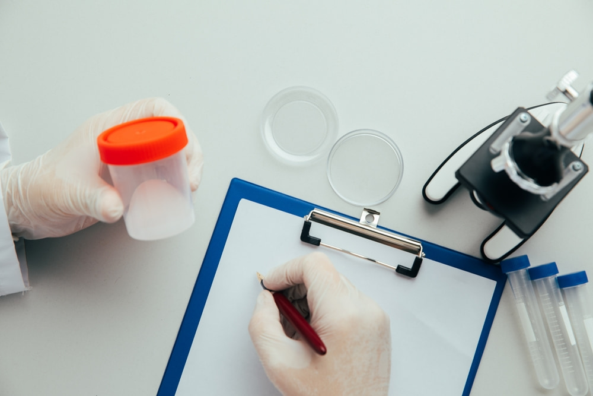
The red pen @ x=296, y=320 has a depth from the camera of 37.2 cm.
The distance from the camera to the metal clipboard clip is 42.3 cm.
Measured from the camera, the petri dish @ x=299, y=126 is 44.3 cm away.
